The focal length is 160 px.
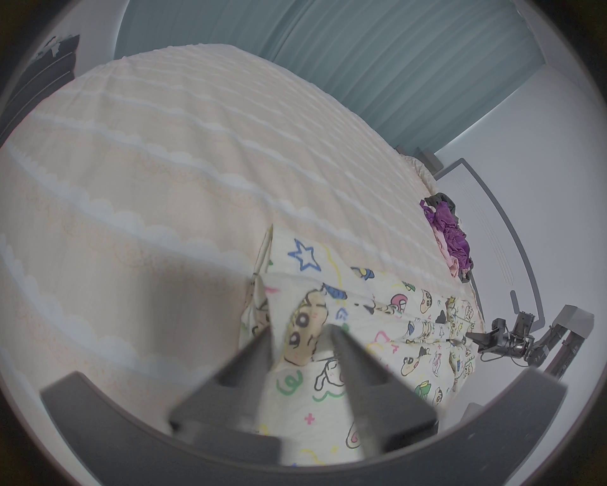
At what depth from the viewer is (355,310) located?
0.320 feet

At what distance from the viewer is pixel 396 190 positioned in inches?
17.69

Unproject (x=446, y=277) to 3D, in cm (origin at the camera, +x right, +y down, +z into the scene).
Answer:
(45.8, 11.1, 41.3)

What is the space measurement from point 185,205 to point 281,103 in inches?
13.92

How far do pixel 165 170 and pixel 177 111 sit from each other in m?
0.116

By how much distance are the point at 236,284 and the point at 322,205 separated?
0.457 ft

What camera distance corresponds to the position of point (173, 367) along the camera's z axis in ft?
0.204

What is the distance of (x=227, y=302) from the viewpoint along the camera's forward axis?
0.318ft

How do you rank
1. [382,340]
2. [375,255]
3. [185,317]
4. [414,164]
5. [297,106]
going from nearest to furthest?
[185,317] < [382,340] < [375,255] < [297,106] < [414,164]

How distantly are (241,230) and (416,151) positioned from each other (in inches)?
80.84

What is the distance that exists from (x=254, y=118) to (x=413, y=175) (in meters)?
1.054

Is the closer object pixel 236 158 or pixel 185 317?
pixel 185 317

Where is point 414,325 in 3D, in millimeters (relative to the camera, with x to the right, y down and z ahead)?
(111, 83, 134)

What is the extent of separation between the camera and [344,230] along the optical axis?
0.201 metres

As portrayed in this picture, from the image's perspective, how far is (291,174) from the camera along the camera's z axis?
0.639 feet

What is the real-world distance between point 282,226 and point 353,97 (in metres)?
1.463

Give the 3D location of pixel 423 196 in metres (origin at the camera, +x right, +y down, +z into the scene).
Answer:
(0.668, -0.254, 0.765)

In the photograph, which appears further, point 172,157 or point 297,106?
point 297,106

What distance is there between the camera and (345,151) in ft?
1.155

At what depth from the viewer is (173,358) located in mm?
65

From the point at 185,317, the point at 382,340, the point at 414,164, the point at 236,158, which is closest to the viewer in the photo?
the point at 185,317

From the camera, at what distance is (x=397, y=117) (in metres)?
1.088

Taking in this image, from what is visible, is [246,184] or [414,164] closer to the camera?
[246,184]
